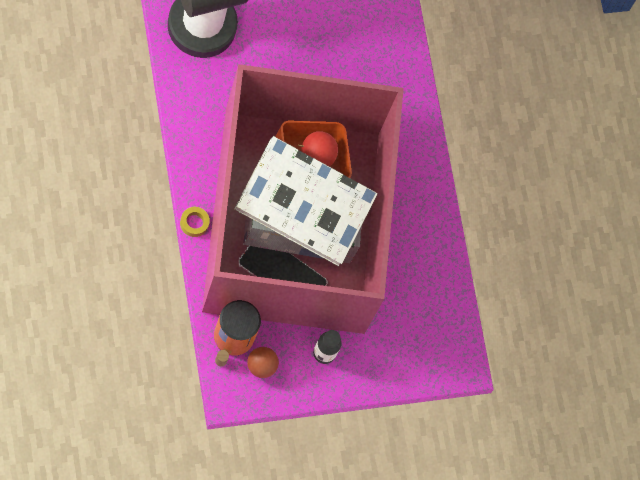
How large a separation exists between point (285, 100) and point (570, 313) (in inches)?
45.32

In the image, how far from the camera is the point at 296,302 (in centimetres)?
426.4

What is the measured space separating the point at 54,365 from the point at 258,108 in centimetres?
92.7

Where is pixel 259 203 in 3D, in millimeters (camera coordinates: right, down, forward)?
(-107, -64, 4253)

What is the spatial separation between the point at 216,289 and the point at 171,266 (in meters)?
0.972

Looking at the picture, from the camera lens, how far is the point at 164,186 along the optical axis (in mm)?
5254

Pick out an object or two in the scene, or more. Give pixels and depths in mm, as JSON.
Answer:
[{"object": "book", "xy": [305, 201], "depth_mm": 4271}]

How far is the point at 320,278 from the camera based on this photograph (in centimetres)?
441.4

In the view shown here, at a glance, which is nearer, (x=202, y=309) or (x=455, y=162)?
(x=202, y=309)

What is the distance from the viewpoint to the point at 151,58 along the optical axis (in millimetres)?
4522

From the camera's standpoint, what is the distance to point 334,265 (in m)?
4.434

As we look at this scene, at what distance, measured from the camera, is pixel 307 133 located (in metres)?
4.398

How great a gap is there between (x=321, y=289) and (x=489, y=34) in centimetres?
145.6

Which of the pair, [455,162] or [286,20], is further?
[455,162]

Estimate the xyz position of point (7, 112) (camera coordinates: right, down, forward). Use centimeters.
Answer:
(-68.2, -27.8, 525.8)

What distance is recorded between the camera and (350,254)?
4.339 metres

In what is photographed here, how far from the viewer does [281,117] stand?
14.740ft
